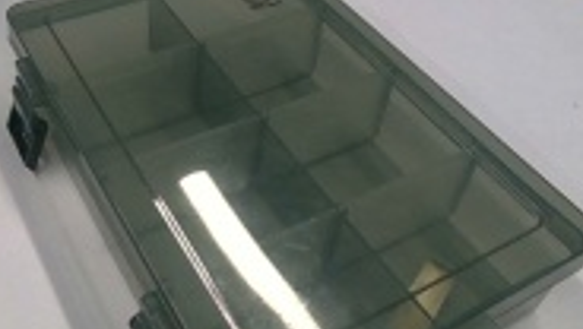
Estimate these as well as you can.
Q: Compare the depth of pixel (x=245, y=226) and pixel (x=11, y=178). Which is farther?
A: pixel (x=11, y=178)
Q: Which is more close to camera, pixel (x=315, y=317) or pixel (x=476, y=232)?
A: pixel (x=315, y=317)
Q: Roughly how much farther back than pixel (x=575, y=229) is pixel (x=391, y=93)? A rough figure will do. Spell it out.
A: two inches
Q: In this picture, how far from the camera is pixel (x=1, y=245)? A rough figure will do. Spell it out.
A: ten inches
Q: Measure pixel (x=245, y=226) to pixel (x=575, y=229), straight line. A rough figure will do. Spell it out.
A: four inches
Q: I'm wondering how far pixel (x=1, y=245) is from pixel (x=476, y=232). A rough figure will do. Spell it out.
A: seven inches
